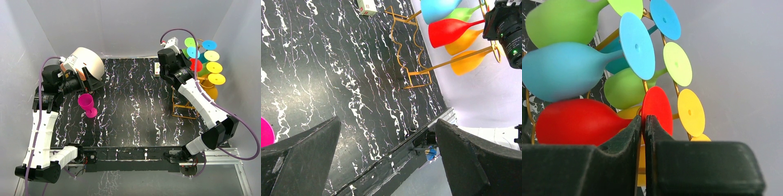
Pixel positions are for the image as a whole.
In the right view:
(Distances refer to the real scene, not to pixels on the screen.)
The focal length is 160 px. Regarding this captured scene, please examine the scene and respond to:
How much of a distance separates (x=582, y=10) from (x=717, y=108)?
33.3 centimetres

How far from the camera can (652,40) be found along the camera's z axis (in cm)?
47.6

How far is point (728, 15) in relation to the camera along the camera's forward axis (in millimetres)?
341

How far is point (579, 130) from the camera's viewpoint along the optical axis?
0.581 ft

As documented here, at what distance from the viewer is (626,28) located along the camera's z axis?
0.170 meters

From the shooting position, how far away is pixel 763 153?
1.112ft

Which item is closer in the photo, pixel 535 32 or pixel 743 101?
pixel 535 32

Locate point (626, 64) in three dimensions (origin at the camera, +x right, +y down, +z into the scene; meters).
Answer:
(-0.054, -0.070, 0.324)

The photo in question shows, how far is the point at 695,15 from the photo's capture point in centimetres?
38.6

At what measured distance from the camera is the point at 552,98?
21.3cm

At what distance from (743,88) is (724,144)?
1.178 ft

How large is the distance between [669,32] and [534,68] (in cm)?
19.8

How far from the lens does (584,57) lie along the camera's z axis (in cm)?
21.0

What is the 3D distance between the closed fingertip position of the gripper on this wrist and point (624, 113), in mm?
172

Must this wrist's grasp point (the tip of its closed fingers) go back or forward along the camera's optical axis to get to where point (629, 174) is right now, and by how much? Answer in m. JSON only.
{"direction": "back", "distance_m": 0.082}

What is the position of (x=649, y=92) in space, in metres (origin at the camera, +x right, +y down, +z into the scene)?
(-0.003, -0.007, 0.160)

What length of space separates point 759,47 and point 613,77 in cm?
29.8

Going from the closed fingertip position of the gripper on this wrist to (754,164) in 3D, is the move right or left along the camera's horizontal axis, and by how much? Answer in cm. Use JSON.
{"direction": "right", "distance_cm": 2.8}

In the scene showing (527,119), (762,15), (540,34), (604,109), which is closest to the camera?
(604,109)

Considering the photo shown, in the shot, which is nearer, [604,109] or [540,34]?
[604,109]

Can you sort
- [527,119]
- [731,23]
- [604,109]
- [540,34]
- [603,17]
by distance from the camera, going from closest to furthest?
[604,109]
[540,34]
[731,23]
[527,119]
[603,17]

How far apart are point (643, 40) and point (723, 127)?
296 millimetres

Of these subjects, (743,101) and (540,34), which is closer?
(540,34)

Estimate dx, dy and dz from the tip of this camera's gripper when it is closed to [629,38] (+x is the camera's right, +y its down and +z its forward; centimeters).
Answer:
(-1.7, -8.2, 2.0)

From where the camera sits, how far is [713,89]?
38.3 cm

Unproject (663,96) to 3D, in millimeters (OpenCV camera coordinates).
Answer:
(13, -3, 190)

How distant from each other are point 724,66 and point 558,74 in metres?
0.326
